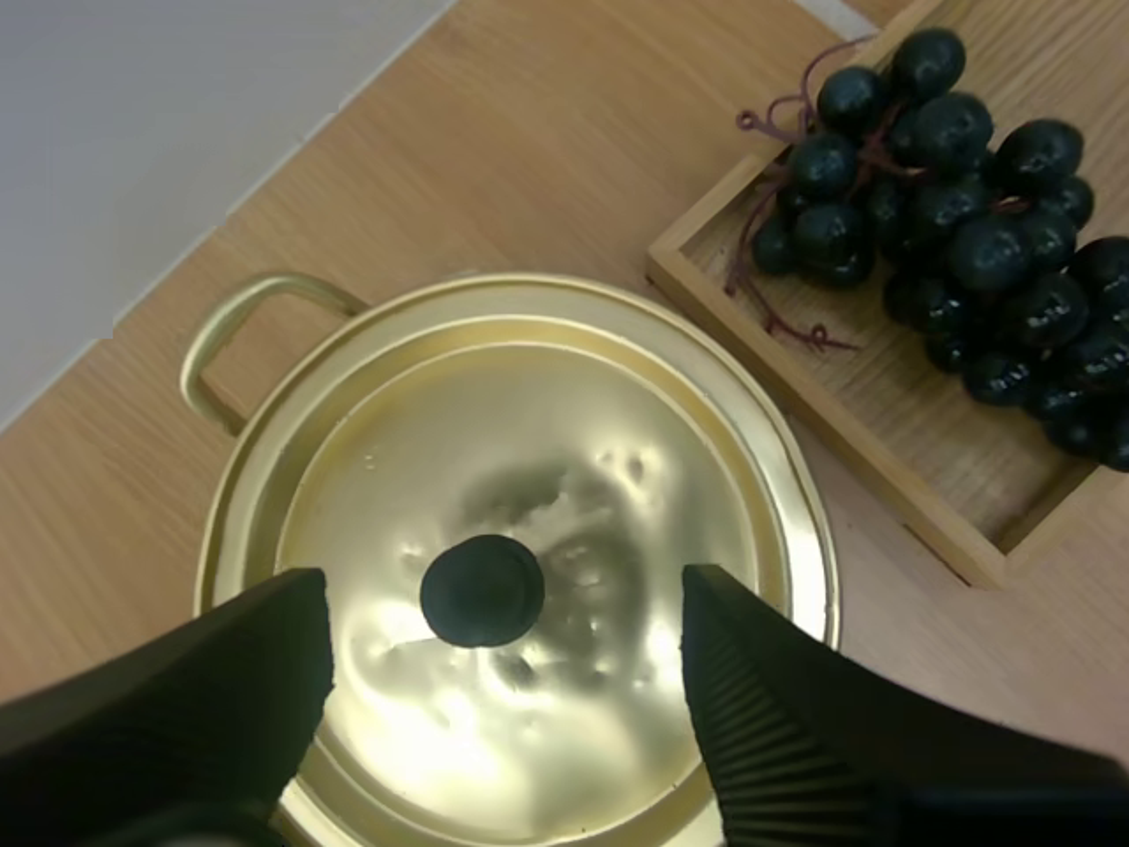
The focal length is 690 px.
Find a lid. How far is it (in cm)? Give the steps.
Location: (538, 436)
Edge pixels: (203, 560), (831, 560)
Apparent span = 831 - 203 = 628 px
True span ≈ 16.6 cm
Depth = focal length · true span / apparent span = 690 · 16.6 / 628 = 18.2 cm
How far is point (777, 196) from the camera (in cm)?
23.8
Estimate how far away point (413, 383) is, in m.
0.195
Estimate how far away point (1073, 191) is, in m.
0.205
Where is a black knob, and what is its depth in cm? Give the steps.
Location: (484, 586)
Edge pixels: (427, 621), (539, 565)
Apparent span = √((539 - 427)² + (621 - 565)²) = 125 px
True span ≈ 2.8 cm
Depth = focal length · true span / apparent span = 690 · 2.8 / 125 = 15.5 cm
